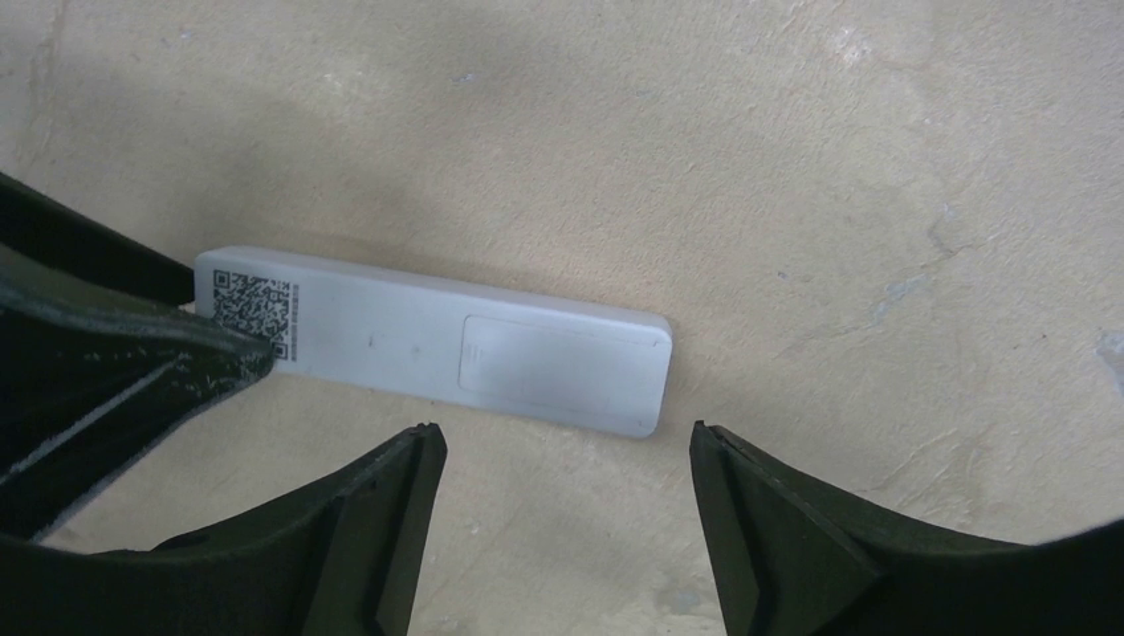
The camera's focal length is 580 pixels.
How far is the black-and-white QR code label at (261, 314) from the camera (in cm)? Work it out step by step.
Actual span ≈ 2.7 cm
Edges: (213, 313), (297, 316)
Span in pixels = √((297 - 213)² + (316 - 313)²) = 84 px
Distance from the camera = focal length × actual span / span in pixels = 580 × 2.7 / 84 = 18.6 cm
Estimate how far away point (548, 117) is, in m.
0.178
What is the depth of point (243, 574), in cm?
6.3
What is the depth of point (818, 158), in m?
0.175
